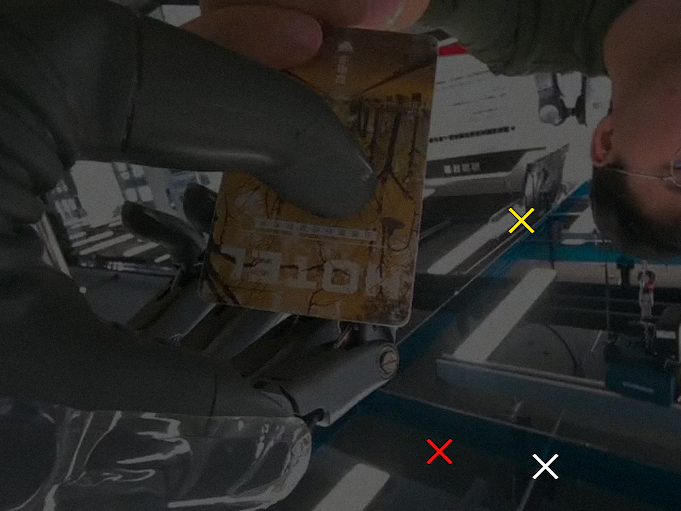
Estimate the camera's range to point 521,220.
4.80 m.
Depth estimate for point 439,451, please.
2.39 m.
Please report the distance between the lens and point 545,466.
2.04 m.
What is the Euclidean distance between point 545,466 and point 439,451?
0.54 m.
